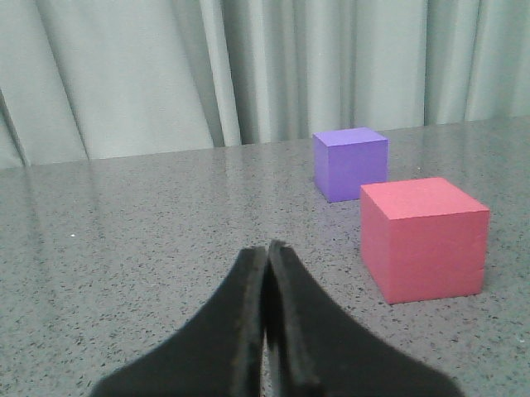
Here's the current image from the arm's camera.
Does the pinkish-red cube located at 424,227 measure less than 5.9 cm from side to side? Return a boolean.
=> False
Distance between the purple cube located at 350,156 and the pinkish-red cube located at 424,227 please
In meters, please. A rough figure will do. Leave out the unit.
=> 0.17
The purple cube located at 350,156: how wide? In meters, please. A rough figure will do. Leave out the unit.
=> 0.08
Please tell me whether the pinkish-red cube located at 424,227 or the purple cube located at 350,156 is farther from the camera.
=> purple cube
